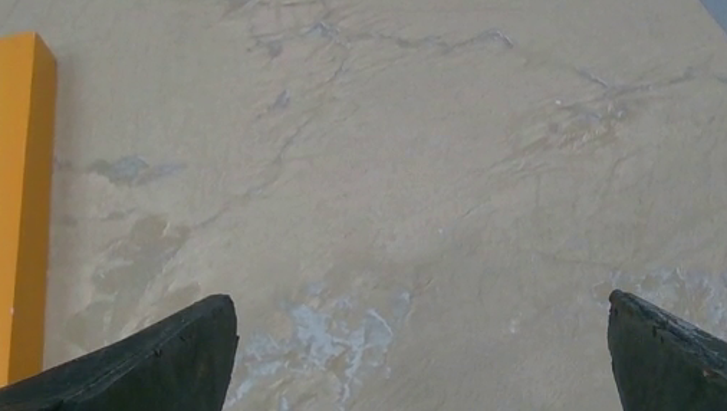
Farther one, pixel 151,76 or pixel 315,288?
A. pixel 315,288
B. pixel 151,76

B

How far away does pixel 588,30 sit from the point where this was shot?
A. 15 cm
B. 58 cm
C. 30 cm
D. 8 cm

C

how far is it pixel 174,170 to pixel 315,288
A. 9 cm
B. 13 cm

A

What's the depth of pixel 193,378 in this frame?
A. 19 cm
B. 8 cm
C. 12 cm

C

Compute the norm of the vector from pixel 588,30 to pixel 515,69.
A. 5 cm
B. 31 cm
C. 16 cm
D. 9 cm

A

